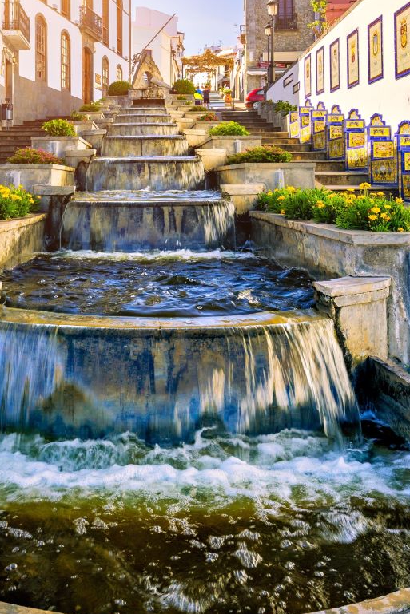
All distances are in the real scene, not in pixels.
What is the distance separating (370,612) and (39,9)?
27.7m

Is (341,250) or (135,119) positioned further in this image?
(135,119)

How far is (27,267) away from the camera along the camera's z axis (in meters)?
8.17

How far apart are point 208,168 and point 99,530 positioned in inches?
417

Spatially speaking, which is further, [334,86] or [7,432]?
[334,86]

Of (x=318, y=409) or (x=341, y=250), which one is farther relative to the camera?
(x=341, y=250)

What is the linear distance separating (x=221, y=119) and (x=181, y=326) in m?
17.8

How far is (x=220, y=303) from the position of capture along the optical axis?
630 cm

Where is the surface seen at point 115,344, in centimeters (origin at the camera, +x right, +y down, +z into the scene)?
(-69, 29, 479)

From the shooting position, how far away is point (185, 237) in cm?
967

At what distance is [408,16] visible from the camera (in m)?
15.0

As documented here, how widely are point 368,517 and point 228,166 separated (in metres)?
8.94

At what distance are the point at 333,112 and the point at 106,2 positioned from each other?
20601 millimetres

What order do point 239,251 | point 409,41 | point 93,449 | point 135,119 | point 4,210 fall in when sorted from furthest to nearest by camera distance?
point 135,119 → point 409,41 → point 239,251 → point 4,210 → point 93,449

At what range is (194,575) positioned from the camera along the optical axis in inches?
124

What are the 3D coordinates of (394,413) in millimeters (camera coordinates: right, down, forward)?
(1496, 851, 5097)

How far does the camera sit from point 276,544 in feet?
11.4

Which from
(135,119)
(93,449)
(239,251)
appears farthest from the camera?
(135,119)

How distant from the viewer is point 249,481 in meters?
4.20

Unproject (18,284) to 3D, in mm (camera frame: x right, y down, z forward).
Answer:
(-2125, -255, 7030)

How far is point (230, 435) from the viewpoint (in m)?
4.70

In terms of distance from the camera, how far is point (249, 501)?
12.9 feet

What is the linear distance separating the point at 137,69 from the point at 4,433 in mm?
37819
